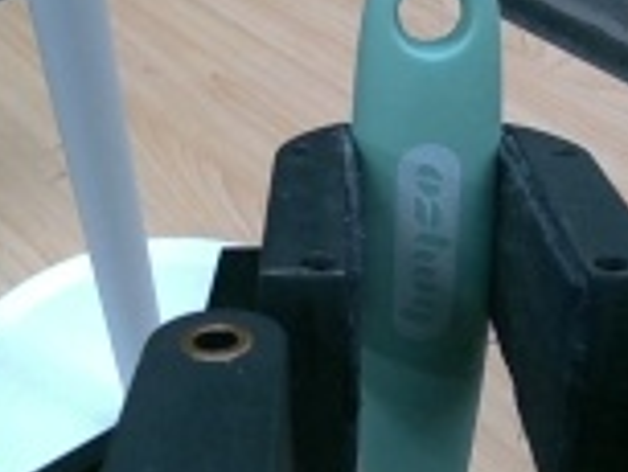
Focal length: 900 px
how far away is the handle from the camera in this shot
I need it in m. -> About 0.105 m.
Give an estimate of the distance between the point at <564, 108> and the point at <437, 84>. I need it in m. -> Close to 0.478 m.
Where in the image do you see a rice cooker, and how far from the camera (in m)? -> I can't answer that: there isn't a rice cooker in the photo.
